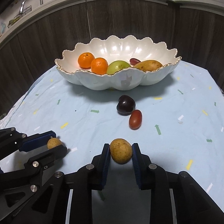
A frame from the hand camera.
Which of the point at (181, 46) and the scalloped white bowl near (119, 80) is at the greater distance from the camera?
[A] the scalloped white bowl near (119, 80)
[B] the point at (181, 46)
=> B
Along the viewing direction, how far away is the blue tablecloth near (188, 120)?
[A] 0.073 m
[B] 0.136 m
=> B
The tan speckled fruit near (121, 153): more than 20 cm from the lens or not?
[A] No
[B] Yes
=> A
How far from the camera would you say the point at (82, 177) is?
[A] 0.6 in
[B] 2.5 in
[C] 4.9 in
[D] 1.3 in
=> B
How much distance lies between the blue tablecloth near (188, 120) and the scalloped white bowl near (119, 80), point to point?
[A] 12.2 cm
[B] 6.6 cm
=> A
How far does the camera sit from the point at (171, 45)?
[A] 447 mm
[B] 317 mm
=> A
